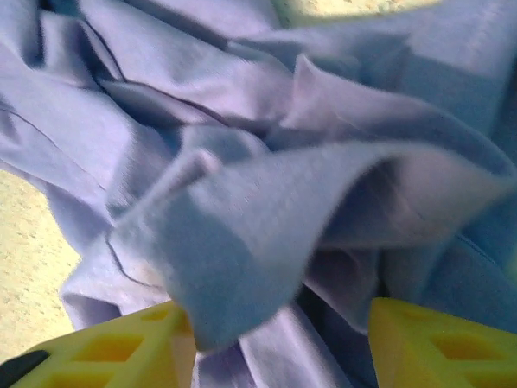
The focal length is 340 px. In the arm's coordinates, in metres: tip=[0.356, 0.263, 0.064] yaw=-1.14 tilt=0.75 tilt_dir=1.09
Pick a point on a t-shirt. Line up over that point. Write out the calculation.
T-shirt: pixel (285, 177)
Going straight down, the gripper lands at: (283, 314)
Error right in the picture ≈ 0.007 m
Error up in the picture ≈ 0.036 m
Picture right, in the arm's axes = (cos(yaw), sin(yaw)) = (cos(-1.14), sin(-1.14)) = (0.418, -0.909)
Picture up, in the arm's axes = (-sin(yaw), cos(yaw)) = (0.909, 0.418)
Move = error right × picture right + error up × picture up = 0.007 × (0.418, -0.909) + 0.036 × (0.909, 0.418) = (0.036, 0.009) m
Goal = tip + move = (0.356, 0.263) + (0.036, 0.009) = (0.392, 0.272) m
Length of the move = √(0.036² + 0.009²) = 0.037 m
Already lined up (within 0.02 m)? 0.037 ≥ 0.02, so no
